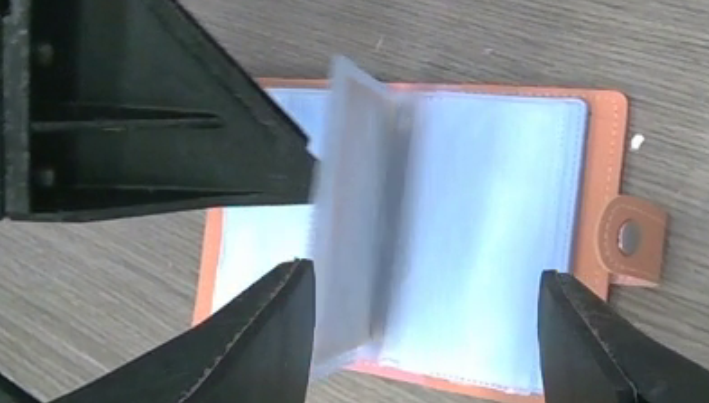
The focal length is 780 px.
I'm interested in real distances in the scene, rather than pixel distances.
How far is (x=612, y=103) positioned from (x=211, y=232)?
16.3 centimetres

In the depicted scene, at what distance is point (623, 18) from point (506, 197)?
0.070 m

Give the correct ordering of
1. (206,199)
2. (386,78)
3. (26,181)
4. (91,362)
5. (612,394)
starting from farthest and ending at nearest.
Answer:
(91,362) > (386,78) > (206,199) > (26,181) > (612,394)

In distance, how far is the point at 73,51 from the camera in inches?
7.59

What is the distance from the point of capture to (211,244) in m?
0.317

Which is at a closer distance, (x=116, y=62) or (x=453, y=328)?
(x=116, y=62)

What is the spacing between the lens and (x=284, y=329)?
0.124m

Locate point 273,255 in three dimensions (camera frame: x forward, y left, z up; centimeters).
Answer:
(29.7, 3.0, -2.0)

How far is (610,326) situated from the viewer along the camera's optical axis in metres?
0.108

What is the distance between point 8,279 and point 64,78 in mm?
213

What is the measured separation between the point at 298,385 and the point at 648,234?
0.125 meters

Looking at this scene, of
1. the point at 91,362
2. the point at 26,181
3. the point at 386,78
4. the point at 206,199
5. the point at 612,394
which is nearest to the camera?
the point at 612,394

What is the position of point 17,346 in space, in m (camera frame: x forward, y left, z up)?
(0.370, 0.152, -0.066)

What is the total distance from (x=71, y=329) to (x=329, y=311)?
6.22 inches

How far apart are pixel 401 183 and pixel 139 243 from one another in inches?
5.02

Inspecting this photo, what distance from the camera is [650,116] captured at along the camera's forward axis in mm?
241

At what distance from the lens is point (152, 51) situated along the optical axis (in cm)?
19.9

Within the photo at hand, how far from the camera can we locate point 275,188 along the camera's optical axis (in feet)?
0.740

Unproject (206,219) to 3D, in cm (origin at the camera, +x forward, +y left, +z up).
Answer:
(32.4, 5.9, -0.7)

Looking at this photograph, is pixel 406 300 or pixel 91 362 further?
pixel 91 362

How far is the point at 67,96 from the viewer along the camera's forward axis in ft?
0.645

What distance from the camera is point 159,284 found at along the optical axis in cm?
33.3
